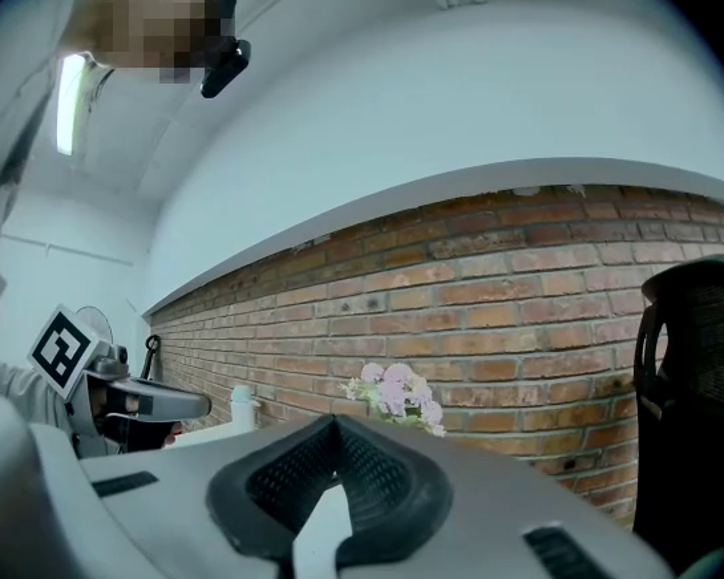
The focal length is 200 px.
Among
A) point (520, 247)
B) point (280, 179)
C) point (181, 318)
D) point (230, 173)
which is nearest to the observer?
point (520, 247)

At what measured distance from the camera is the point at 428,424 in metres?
0.297

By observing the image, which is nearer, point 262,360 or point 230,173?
point 262,360

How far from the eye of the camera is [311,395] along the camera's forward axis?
55.1 centimetres

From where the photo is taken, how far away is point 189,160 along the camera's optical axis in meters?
1.352

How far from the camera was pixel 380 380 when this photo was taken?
0.359 metres

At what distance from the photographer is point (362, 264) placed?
0.575 meters

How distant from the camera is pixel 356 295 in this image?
1.844 feet

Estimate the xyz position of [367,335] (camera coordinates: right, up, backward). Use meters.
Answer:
(0.015, -0.121, -0.523)

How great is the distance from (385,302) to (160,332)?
2292mm

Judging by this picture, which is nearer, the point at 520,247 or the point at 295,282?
the point at 520,247

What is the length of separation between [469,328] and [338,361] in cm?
35.2

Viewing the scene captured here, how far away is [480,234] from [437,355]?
30.6cm

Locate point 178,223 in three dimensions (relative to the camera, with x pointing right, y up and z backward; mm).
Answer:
(-1295, 513, -1088)

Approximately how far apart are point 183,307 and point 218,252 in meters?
0.882

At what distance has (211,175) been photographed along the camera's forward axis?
36.10 inches

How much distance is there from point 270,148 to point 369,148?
1.543 feet

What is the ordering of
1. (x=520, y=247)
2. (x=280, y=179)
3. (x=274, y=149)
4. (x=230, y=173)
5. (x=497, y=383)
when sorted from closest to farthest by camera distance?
(x=497, y=383) → (x=520, y=247) → (x=280, y=179) → (x=274, y=149) → (x=230, y=173)

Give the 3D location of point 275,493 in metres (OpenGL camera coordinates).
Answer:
(-0.032, -0.078, -0.050)

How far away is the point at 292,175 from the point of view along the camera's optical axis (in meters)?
0.563

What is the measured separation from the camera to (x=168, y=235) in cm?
120.5

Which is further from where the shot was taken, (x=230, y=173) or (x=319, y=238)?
(x=230, y=173)

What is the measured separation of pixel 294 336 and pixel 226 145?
1.214m
